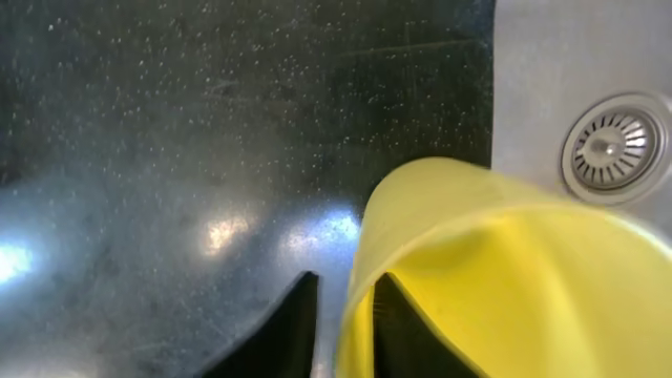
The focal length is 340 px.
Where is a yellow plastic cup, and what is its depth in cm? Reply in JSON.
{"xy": [530, 274], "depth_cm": 11.1}
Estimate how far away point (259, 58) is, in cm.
13.3
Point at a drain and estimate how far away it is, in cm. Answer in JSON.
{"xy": [614, 153], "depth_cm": 14.3}
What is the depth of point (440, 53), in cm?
13.3
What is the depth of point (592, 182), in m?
0.146
